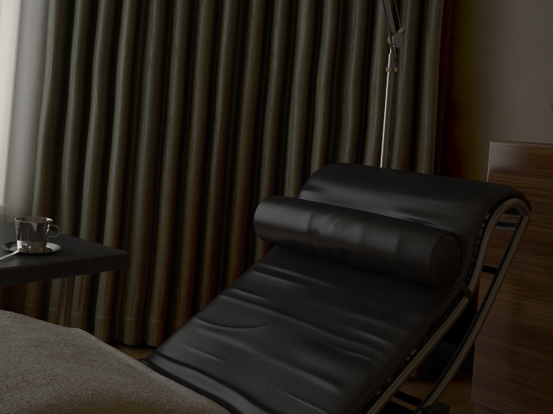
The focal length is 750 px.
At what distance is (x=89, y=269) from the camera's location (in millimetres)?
1937

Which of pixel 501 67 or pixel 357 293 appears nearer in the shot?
pixel 357 293

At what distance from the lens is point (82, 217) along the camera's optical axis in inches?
112

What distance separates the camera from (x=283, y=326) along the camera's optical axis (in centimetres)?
179

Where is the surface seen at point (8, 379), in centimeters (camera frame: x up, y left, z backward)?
(-25, 39, -111)

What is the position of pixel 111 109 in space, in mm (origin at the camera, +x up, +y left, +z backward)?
(375, 637, -2835)

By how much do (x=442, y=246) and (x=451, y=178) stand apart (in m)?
0.32

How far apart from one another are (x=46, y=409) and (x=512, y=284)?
1665mm

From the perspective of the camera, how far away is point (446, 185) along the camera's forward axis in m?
1.89

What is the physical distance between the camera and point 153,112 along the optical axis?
2.76 m

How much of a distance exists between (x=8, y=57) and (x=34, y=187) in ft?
1.72

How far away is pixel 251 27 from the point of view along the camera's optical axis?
9.13 ft

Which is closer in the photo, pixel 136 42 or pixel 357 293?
pixel 357 293

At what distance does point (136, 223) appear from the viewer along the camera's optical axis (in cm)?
281

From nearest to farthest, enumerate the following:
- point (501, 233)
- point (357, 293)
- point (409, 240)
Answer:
point (409, 240) < point (357, 293) < point (501, 233)

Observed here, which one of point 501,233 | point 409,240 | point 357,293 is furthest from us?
point 501,233

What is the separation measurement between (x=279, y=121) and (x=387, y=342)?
1.39m

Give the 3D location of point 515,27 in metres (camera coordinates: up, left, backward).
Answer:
(0.66, -0.88, -2.77)

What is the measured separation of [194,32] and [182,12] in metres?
0.12

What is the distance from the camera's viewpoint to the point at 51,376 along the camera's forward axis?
3.73ft

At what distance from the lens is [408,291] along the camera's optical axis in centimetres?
176

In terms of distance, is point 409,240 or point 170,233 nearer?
point 409,240

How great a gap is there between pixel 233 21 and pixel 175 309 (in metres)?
1.12
